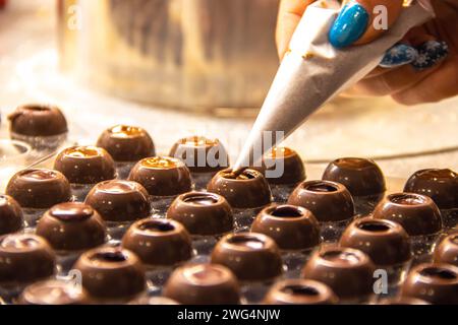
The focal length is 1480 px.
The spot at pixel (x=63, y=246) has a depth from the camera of six hundred twenty-five millimetres.
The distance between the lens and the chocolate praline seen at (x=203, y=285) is five hundred sixty-nine millimetres.
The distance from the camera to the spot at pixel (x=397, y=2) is seven hundred sixteen millimetres.
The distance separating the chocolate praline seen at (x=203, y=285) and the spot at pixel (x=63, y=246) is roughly eighty-three millimetres.
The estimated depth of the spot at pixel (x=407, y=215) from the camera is six hundred sixty-one millimetres.
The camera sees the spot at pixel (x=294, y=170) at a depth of seven hundred forty millimetres.
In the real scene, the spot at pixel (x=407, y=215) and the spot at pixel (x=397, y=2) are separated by one hundred sixteen millimetres, point to point.
